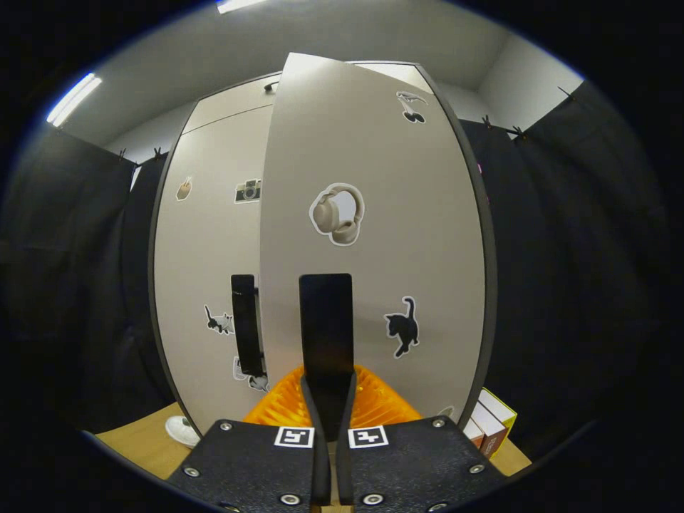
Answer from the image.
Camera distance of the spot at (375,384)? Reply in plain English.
Around 11.0 centimetres.
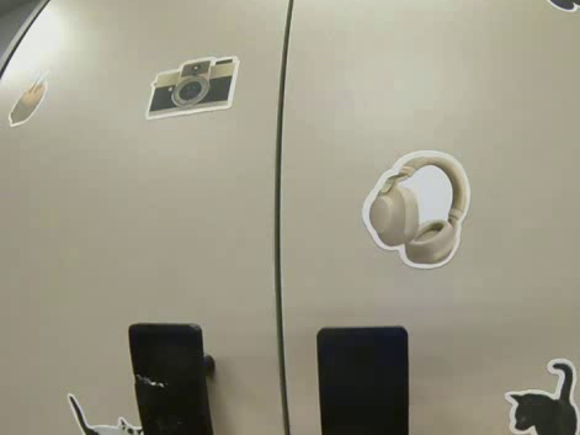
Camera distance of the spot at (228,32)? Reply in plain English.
Around 20.8 centimetres.
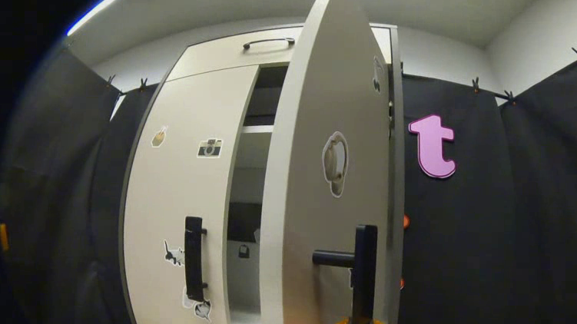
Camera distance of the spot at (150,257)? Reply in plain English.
Around 28.9 centimetres.
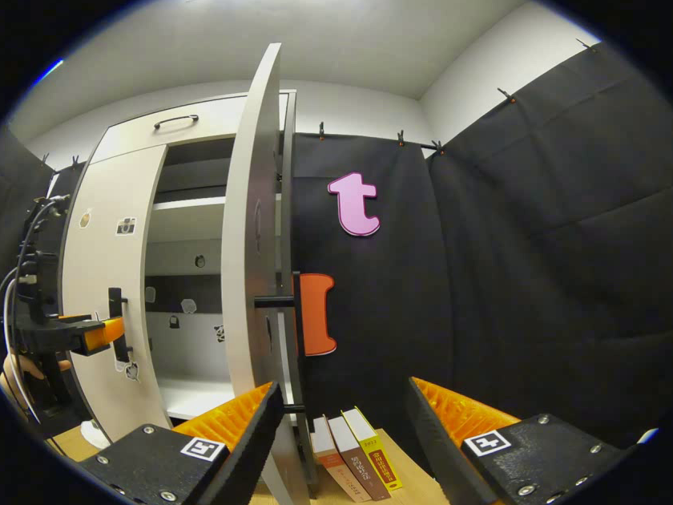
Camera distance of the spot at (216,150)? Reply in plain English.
Around 47.1 centimetres.
